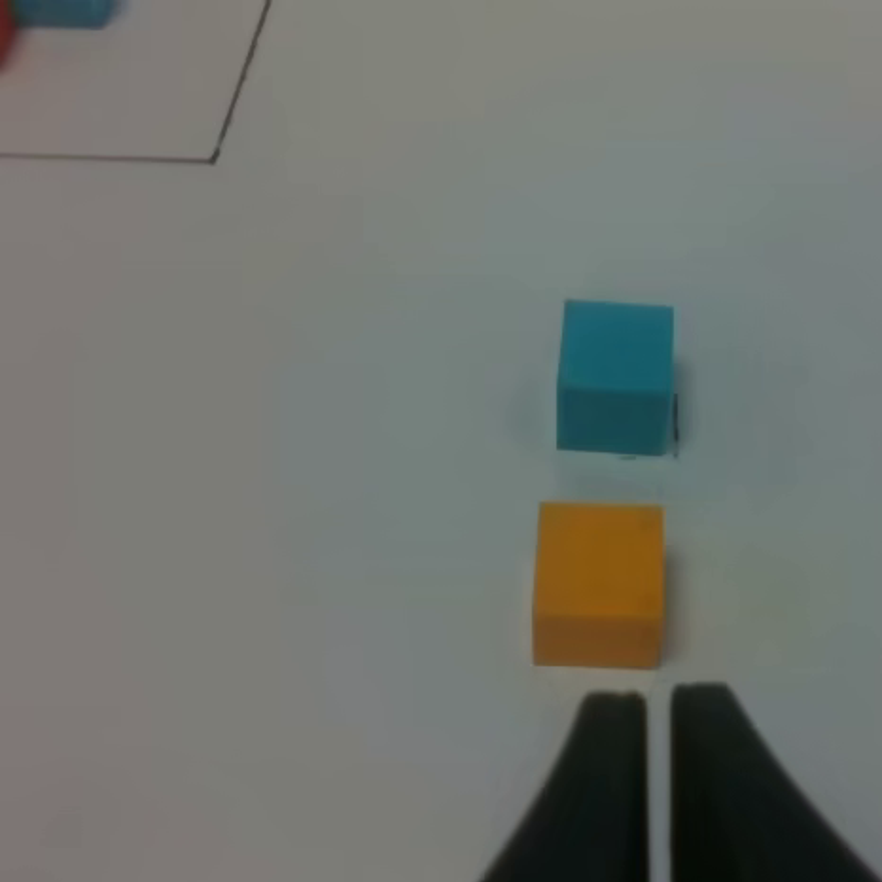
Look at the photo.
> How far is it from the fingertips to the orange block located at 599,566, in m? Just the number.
0.240
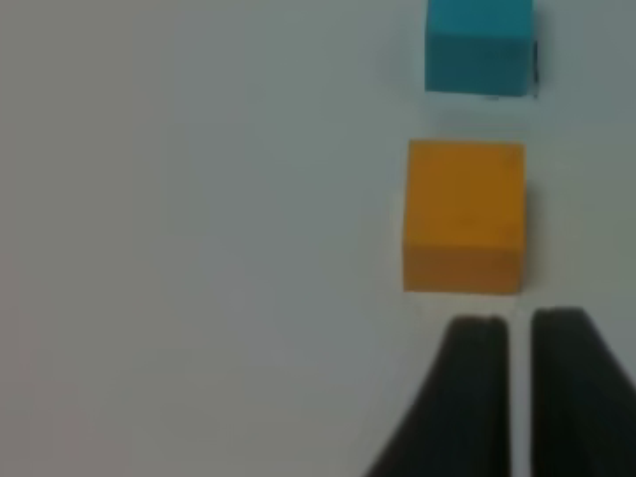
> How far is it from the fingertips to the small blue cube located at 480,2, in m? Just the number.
0.298
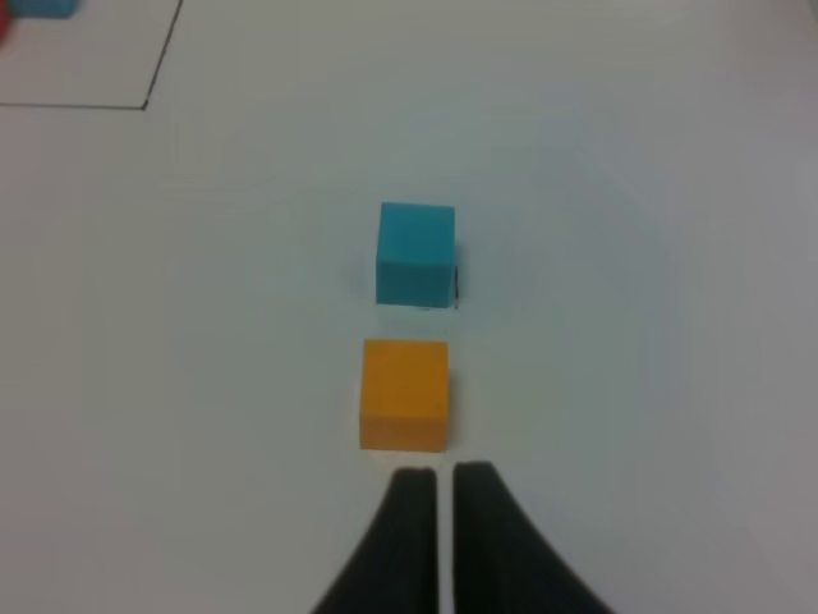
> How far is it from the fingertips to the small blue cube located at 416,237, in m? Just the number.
0.299
